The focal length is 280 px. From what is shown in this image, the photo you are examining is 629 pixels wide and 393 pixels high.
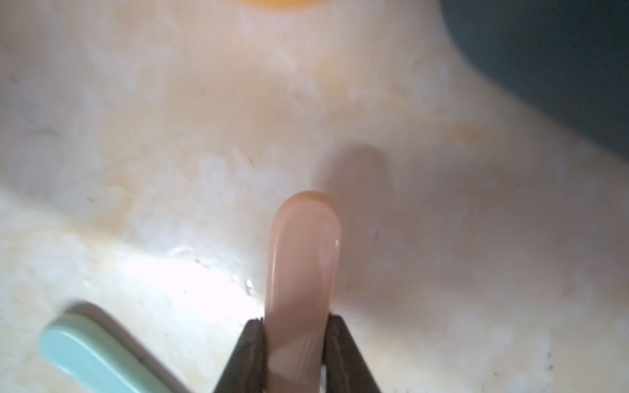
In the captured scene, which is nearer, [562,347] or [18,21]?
[18,21]

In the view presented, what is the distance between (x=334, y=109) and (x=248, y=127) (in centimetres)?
3.5

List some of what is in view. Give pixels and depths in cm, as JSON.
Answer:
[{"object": "peach-pink knife", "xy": [302, 256], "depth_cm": 8.9}]

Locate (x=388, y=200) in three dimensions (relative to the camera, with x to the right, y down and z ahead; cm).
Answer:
(3.0, 0.1, 11.9)

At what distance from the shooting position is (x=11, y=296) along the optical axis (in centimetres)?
11.8

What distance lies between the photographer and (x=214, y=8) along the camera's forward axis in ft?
0.339

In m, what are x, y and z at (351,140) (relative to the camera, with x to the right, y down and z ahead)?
(0.014, -0.022, 0.115)

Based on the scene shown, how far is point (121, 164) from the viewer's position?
0.364ft

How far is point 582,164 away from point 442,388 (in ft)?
0.343

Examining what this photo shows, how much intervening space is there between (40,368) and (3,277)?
44mm

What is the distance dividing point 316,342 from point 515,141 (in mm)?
105

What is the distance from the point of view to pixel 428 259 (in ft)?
0.408

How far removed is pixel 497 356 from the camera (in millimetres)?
132

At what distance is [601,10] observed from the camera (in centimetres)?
10.8

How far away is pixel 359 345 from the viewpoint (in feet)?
0.422

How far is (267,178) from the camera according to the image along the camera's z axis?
11.5 cm
